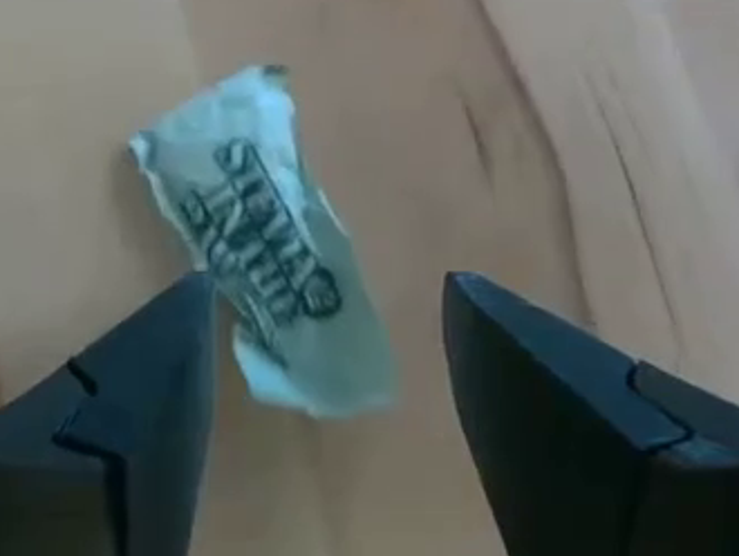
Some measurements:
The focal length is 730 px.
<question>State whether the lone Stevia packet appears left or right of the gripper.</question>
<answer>left</answer>
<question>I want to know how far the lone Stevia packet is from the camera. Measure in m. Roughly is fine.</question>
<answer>0.11</answer>
